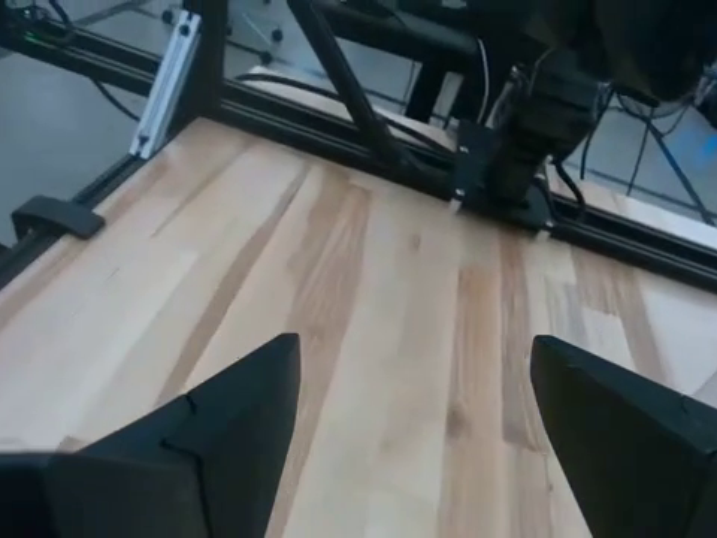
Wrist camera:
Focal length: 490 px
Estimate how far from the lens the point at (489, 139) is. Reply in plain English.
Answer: I'd estimate 660 mm.
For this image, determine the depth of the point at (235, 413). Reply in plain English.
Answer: Close to 69 mm.
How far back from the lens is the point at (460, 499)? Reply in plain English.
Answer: Somewhere near 316 mm.
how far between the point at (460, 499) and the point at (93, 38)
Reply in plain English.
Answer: Around 655 mm.
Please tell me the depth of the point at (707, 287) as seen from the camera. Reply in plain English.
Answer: Around 578 mm.
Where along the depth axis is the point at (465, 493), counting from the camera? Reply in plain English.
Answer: Somewhere near 320 mm.
